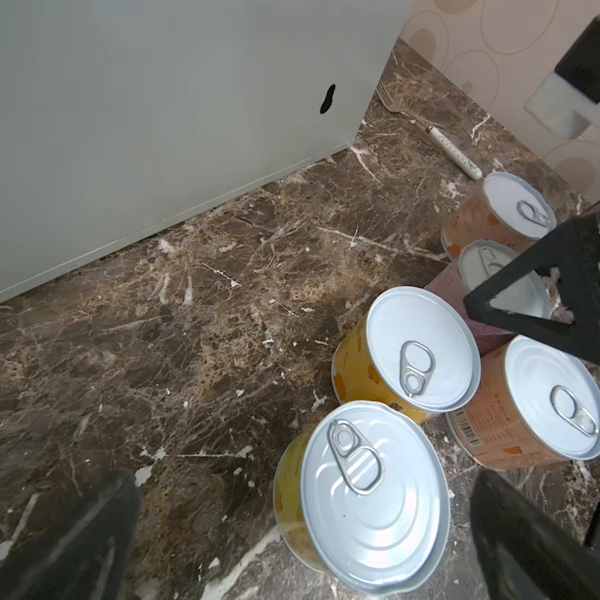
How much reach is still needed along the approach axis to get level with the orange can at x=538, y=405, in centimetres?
9.3cm
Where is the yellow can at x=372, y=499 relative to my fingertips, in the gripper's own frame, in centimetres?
right 3.3cm, down 5.9cm, forward 3.8cm
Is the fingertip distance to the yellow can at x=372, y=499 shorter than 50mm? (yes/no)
no
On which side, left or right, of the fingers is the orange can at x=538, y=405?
right
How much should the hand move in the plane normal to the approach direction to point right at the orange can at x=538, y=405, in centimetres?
right 14.6cm, down 5.9cm
